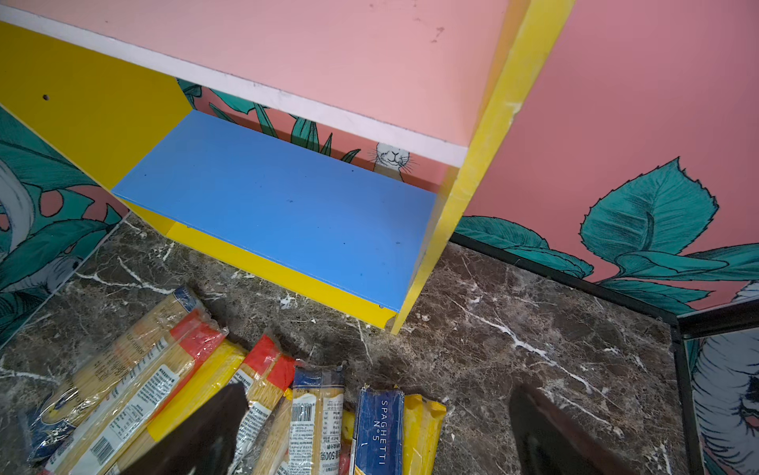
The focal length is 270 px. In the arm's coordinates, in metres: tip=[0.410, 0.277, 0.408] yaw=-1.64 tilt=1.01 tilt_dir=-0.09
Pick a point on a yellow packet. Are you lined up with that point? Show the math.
Yellow packet: at (423, 413)
Where the gripper would land, going straight down: (369, 411)
Gap right in the picture ≈ 0.083 m
Gap up in the picture ≈ 0.000 m
Picture right, in the arm's axes = (cos(yaw), sin(yaw)) = (cos(-1.64), sin(-1.64)) = (-0.069, -0.998)
Picture up, in the arm's axes = (-sin(yaw), cos(yaw)) = (0.998, -0.069)
Move = gap right × picture right + gap up × picture up = 0.083 × (-0.069, -0.998) + 0.000 × (0.998, -0.069) = (-0.006, -0.083) m
New position = tip + move = (0.410, 0.277) + (-0.006, -0.083) = (0.404, 0.194) m
Length of the move = √((-0.006)² + (-0.083)²) = 0.083 m
Lined up (within 0.02 m)? 0.083 ≥ 0.02, so no
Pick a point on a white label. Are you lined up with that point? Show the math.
White label: at (304, 404)
Where the gripper would land, going straight down: (369, 411)
Gap right in the picture ≈ -0.091 m
Gap up in the picture ≈ 0.007 m
Picture right, in the arm's axes = (cos(yaw), sin(yaw)) = (cos(-1.64), sin(-1.64)) = (-0.069, -0.998)
Picture up, in the arm's axes = (-sin(yaw), cos(yaw)) = (0.998, -0.069)
Move = gap right × picture right + gap up × picture up = -0.091 × (-0.069, -0.998) + 0.007 × (0.998, -0.069) = (0.013, 0.090) m
New position = tip + move = (0.410, 0.277) + (0.013, 0.090) = (0.423, 0.367) m
Length of the move = √(0.013² + 0.090²) = 0.091 m
Lined up (within 0.02 m)? 0.091 ≥ 0.02, so no
